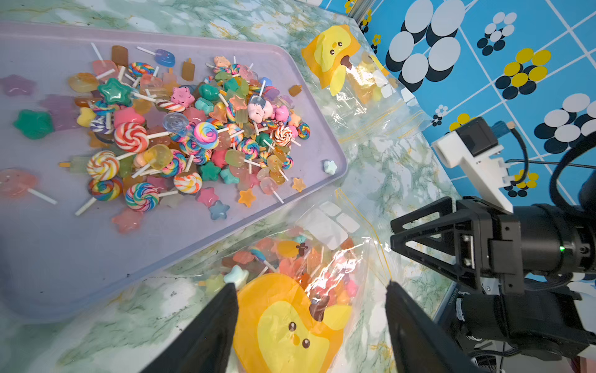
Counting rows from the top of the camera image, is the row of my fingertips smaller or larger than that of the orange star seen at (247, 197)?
larger

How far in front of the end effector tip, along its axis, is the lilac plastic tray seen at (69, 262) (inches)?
2.4

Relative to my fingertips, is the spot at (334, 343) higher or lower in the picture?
lower

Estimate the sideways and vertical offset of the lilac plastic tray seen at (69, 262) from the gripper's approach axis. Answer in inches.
left by 7.8, down by 1.9

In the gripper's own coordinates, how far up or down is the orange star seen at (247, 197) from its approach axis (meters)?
down by 0.055

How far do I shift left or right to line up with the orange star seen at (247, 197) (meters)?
left by 0.077

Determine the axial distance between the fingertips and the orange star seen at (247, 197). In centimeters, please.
16.2

